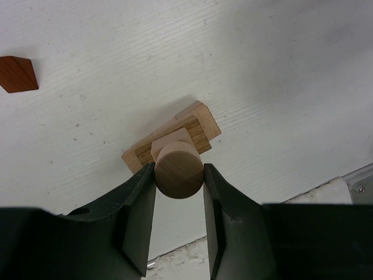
Horizontal alignment with the dark reddish-brown block at (18,74) requires moving which way, left or right?
(A) right (B) left
-> B
The wood block tower at (195,125) is on the left or the right of the end effector?
(A) right (B) left
-> A
